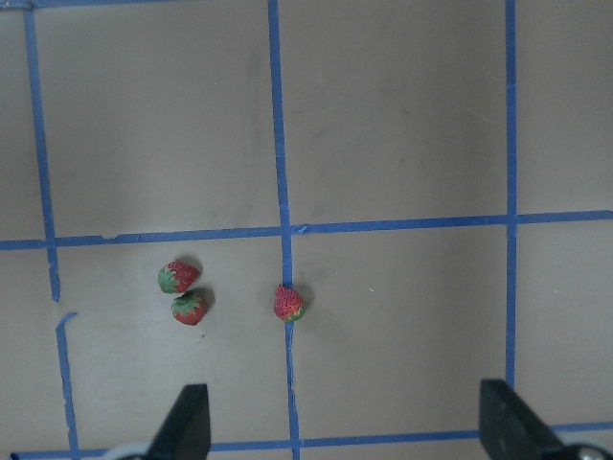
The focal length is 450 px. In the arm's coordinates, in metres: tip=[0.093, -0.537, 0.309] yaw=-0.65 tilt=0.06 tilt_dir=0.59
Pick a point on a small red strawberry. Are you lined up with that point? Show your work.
Small red strawberry: at (288, 301)
Spot straight below the gripper: (317, 271)
Offset right in the image ≈ -0.031 m
Offset up in the image ≈ -0.026 m
Image right, in the arm's axes = (cos(yaw), sin(yaw)) = (cos(-0.65), sin(-0.65)) = (0.796, -0.605)
Image up, in the arm's axes = (-sin(yaw), cos(yaw)) = (0.605, 0.796)
Move = offset right × image right + offset up × image up = -0.031 × (0.796, -0.605) + (-0.026) × (0.605, 0.796) = (-0.040, -0.002) m
Goal = tip + move = (0.093, -0.537) + (-0.040, -0.002) = (0.053, -0.539) m
Length of the move = √((-0.040)² + (-0.002)²) = 0.040 m
Lined up (within 0.02 m)? 0.040 ≥ 0.02, so no
